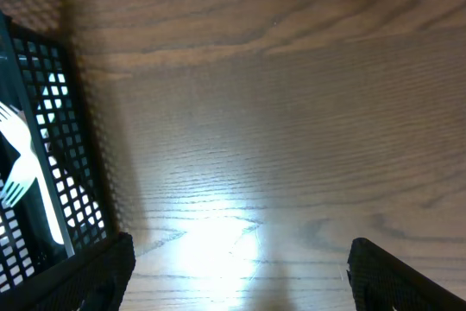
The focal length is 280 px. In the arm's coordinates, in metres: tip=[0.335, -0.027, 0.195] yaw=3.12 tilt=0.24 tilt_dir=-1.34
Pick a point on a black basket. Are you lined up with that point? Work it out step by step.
Black basket: pixel (18, 65)
Where the gripper would land: (252, 149)
Offset right in the image ≈ -0.180 m
Offset up in the image ≈ 0.078 m
Image right, in the arm's axes = (cos(yaw), sin(yaw)) = (cos(3.12), sin(3.12)) = (-1.000, 0.022)
Image up, in the arm's axes = (-sin(yaw), cos(yaw)) = (-0.022, -1.000)
Move = offset right × image right + offset up × image up = -0.180 × (-1.000, 0.022) + 0.078 × (-0.022, -1.000) = (0.178, -0.082) m
New position = tip + move = (0.335, -0.027) + (0.178, -0.082) = (0.513, -0.109) m
Length of the move = √(0.178² + (-0.082)²) = 0.196 m
Lined up (within 0.02 m)? 0.196 ≥ 0.02, so no
